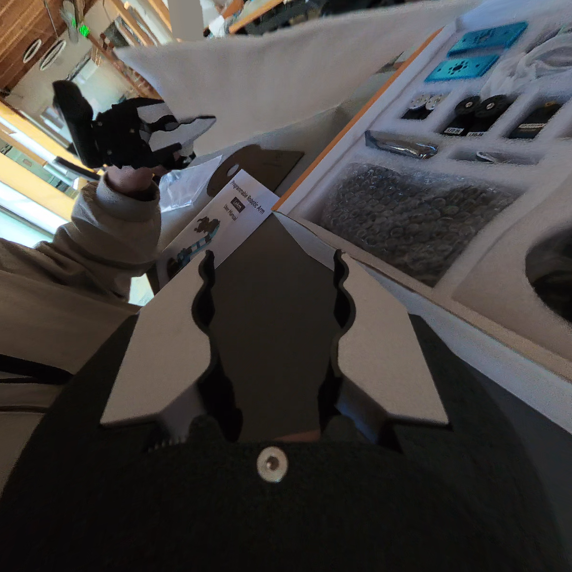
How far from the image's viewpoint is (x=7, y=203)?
3607 mm

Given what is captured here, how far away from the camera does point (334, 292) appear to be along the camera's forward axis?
0.296m

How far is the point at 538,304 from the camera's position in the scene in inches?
5.31

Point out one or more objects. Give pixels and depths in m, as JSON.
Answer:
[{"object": "bubble-wrap bag", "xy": [413, 214], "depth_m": 0.195}, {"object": "dark flat plate", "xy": [262, 167], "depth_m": 0.538}, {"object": "open box", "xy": [355, 132], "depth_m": 0.281}, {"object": "white booklet", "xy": [234, 211], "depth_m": 0.507}]

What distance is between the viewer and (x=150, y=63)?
0.849 feet

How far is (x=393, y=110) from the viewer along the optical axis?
0.864 ft

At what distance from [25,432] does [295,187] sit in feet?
1.218

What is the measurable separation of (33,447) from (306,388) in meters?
0.226

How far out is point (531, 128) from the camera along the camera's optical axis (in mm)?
181

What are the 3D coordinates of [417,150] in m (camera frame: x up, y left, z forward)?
(0.112, -0.108, 0.222)

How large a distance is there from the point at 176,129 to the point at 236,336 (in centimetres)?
29.3

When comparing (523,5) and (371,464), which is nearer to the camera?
(371,464)

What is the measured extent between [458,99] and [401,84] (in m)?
0.086

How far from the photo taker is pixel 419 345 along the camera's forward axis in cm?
8.1

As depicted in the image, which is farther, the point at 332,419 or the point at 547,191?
the point at 547,191

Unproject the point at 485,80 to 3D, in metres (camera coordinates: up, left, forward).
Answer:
(0.169, -0.163, 0.222)

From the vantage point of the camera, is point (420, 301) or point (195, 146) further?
point (195, 146)

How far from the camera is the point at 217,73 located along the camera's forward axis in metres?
0.293
